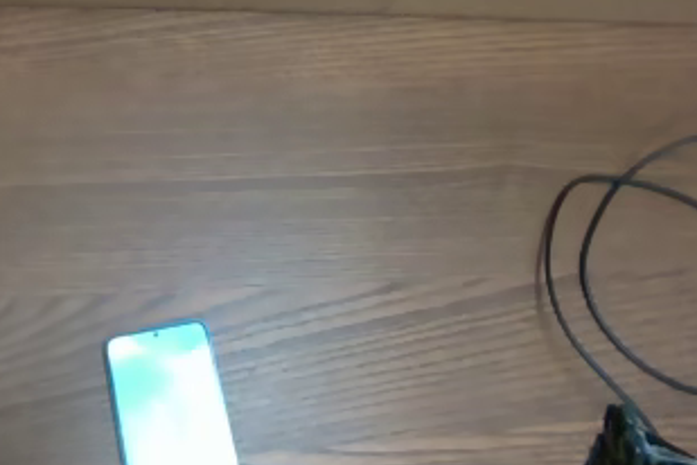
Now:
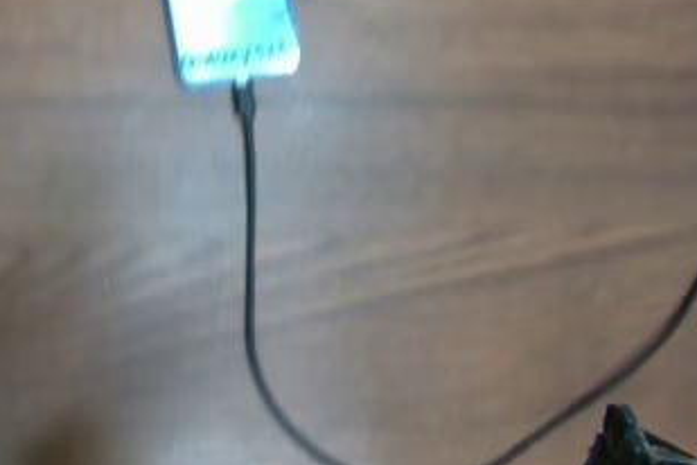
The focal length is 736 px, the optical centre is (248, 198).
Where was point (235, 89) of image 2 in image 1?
out of view
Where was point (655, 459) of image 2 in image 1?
on the gripper
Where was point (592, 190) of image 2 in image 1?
out of view
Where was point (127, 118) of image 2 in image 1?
out of view
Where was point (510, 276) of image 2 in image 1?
out of view
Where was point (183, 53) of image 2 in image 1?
out of view
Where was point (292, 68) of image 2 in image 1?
out of view
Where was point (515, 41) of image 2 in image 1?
out of view
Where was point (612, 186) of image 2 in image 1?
out of view
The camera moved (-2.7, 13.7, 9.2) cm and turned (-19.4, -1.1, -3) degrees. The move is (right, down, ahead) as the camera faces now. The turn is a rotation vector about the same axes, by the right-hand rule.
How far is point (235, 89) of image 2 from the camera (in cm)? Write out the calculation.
Same point in image 1: out of view, so can't triangulate
Depth by eye ≈ 44.7 cm
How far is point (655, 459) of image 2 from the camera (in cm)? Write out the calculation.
Same point in image 1: it moves with the camera, so can't triangulate
Depth by eye ≈ 8.4 cm
